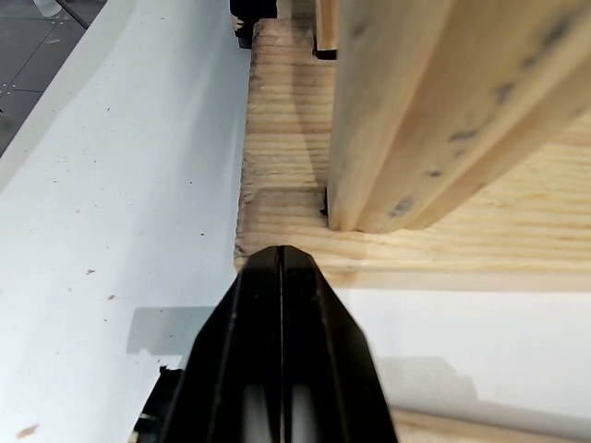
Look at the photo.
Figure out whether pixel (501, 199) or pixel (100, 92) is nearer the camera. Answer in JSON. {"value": "pixel (501, 199)"}
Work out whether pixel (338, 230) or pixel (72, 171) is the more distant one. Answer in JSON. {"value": "pixel (72, 171)"}
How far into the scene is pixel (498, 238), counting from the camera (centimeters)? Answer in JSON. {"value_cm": 10.0}
